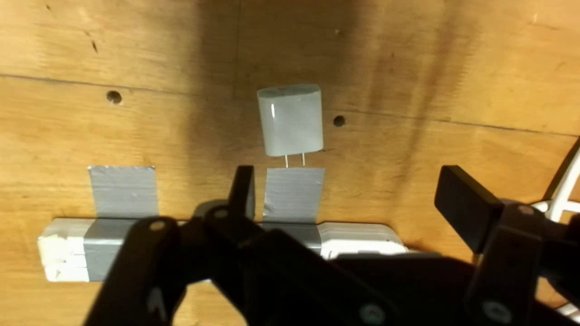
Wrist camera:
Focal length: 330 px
Tell me the distance from the camera to the spot at (216,171).
Answer:
0.262 meters
What's the camera depth reading for the spot at (529,21)?
Answer:
0.236 meters
Work out how far the spot at (258,240) is from the camera's viewpoint.
Answer:
0.092 meters
How much distance separates the camera from the spot at (316,170)?
Answer:
0.271 meters
Please estimate how far the spot at (35,97) lies from the spot at (529,21).
Answer:
0.345 meters
